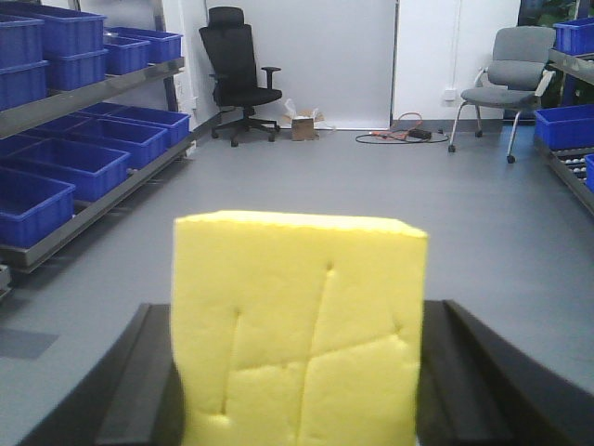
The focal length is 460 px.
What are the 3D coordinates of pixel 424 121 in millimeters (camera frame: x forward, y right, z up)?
(4058, 1143, 759)

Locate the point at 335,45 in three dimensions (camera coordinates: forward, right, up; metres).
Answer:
(4.032, 0.355, 1.412)

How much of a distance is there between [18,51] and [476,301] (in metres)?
1.977

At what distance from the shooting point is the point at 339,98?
4.176 meters

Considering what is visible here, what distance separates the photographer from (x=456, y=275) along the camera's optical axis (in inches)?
76.49

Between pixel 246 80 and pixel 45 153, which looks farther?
pixel 246 80

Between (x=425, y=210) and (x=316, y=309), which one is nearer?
(x=316, y=309)

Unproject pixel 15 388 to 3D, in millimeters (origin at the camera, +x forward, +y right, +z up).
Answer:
(1478, -893, -582)

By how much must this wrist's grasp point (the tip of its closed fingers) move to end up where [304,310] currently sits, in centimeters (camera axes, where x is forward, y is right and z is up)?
(-1.7, 0.2, 0.7)

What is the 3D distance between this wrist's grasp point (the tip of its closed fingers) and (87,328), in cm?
185.0

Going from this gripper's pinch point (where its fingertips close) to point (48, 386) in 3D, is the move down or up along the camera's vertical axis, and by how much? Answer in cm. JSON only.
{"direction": "down", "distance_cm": 54.4}

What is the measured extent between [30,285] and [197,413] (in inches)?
89.05

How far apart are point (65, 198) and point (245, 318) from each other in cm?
222.2

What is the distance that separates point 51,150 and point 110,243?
65.1 centimetres

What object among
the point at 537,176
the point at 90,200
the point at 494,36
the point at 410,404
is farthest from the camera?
the point at 494,36

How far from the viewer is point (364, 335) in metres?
0.103

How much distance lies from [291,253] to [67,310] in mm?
2021

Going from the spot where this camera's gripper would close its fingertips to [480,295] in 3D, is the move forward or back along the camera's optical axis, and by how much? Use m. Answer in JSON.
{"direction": "forward", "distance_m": 1.683}

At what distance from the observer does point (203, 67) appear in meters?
4.080

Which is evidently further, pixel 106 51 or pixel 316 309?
pixel 106 51

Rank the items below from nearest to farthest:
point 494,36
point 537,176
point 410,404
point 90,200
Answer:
point 410,404 → point 90,200 → point 537,176 → point 494,36

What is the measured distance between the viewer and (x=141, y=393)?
3.30 inches

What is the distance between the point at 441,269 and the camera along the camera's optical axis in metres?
1.987

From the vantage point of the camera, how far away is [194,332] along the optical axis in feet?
0.337

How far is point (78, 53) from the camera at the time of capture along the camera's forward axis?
2.122m

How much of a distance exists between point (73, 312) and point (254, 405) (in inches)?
77.69

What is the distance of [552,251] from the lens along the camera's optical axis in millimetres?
2076
